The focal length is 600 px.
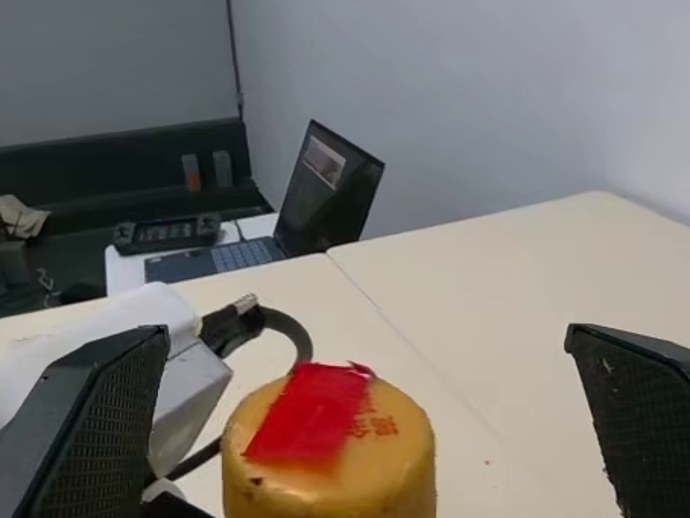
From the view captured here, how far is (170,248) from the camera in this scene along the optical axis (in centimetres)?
100.6

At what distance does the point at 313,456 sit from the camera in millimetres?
78

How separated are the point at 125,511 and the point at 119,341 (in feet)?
0.079

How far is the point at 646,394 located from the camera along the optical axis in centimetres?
8.3

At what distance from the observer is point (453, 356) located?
49.7cm

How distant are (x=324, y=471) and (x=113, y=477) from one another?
0.091ft

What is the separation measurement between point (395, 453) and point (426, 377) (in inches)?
15.82

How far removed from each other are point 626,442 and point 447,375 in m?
0.393

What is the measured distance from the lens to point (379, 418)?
8.4 centimetres

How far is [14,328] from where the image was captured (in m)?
0.578

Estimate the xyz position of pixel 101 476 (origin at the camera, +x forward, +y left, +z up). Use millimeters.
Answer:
(71, 30, -27)

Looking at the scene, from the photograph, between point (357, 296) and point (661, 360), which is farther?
point (357, 296)

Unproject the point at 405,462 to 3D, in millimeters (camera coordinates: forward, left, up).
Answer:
(78, -8, -27)

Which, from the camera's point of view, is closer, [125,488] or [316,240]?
[125,488]

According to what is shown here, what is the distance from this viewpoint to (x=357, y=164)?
88.6 centimetres

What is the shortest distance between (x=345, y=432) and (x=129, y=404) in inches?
1.20

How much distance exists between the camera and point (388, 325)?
1.782 ft

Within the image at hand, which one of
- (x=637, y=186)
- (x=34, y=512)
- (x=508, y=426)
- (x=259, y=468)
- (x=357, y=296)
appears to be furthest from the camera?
(x=637, y=186)

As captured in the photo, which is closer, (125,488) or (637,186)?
(125,488)

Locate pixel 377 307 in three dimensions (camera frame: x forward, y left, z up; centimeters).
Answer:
(57.3, -3.1, -4.7)

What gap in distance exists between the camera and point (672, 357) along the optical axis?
79mm

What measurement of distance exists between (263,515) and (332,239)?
2.740 feet

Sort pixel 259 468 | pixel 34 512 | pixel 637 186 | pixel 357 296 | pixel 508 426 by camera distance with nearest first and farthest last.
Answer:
pixel 34 512 → pixel 259 468 → pixel 508 426 → pixel 357 296 → pixel 637 186
